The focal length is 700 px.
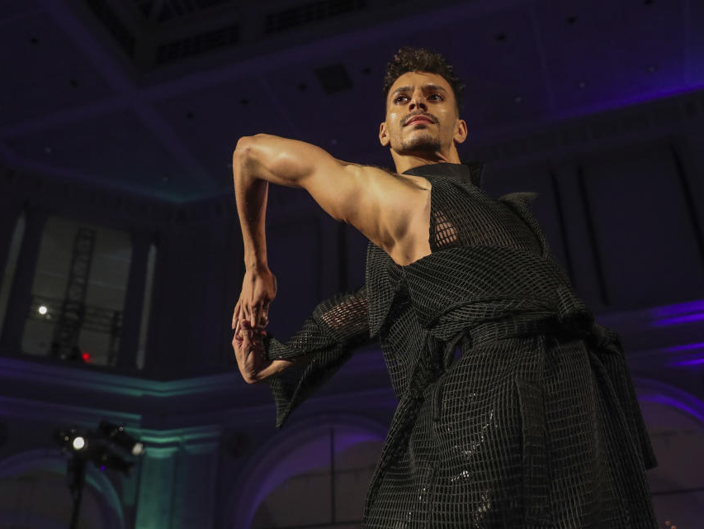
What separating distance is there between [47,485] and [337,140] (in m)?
8.12

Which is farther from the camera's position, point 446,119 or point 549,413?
point 446,119

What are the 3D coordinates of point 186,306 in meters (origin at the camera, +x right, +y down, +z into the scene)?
(-2.97, 0.75, 12.48)

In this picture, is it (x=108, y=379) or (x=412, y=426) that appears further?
(x=108, y=379)

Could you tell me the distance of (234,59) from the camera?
10193 mm

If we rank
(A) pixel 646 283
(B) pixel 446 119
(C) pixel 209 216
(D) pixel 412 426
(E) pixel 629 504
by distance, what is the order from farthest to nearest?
1. (C) pixel 209 216
2. (A) pixel 646 283
3. (B) pixel 446 119
4. (D) pixel 412 426
5. (E) pixel 629 504

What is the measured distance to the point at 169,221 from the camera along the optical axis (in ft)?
43.5

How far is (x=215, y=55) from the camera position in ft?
33.9

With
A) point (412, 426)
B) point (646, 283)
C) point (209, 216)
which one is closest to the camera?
point (412, 426)

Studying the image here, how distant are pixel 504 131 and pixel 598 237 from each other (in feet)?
7.62

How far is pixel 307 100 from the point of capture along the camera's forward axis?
10.7 metres

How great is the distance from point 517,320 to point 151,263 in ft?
40.9

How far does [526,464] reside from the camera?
3.33 ft

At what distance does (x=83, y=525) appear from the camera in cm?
1216

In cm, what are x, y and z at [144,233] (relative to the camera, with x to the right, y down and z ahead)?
(-386, -58, 1298)

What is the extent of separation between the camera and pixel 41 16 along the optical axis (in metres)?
9.16

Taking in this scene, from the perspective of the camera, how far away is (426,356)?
4.11ft

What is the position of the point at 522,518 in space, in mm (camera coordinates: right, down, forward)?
(241, 361, 1000)

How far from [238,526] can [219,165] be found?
5930 millimetres

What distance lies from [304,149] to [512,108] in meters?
10.2

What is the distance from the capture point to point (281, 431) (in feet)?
35.6

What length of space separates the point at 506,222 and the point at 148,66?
34.8 feet

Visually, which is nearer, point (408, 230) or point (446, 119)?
point (408, 230)
